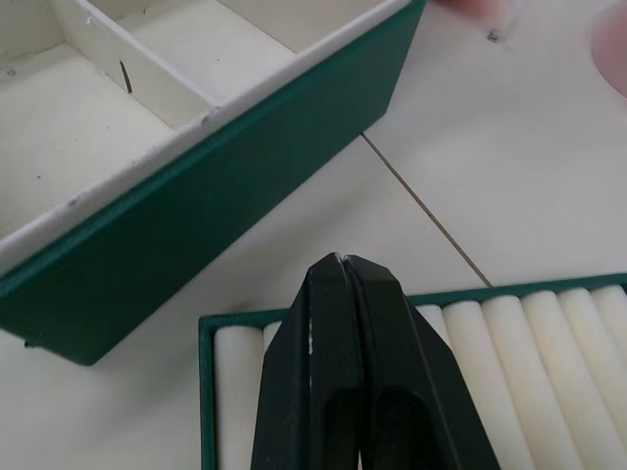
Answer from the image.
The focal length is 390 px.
(1) Please compute the straight-line distance between the surface at (275, 254) and the surface at (220, 139). Answer in inches. Number only.
Solution: 2.4
(2) Please compute the straight-line distance between the surface at (209, 300) and the surface at (102, 68). Answer in inches. Number only.
Solution: 5.2
(3) Please compute the straight-line distance between the surface at (359, 366) and the surface at (610, 329). Answer in inches. Number only.
Solution: 5.3
(4) Looking at this photo, what's the depth of the surface at (359, 366) in inches? Number only.
Solution: 2.3
